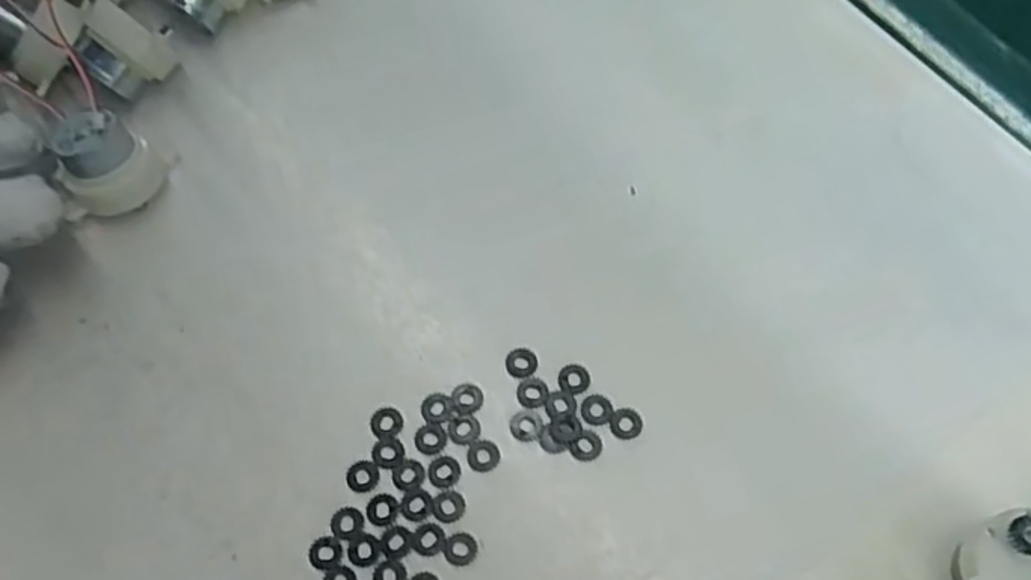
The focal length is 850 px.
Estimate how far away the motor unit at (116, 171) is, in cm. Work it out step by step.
Opposite edges: (57, 164), (170, 164)
Actual span ≈ 3.9 cm
Span in the image = 170 - 57 = 113 px
Depth = focal length · actual span / span in the image = 850 · 3.9 / 113 = 29.3 cm
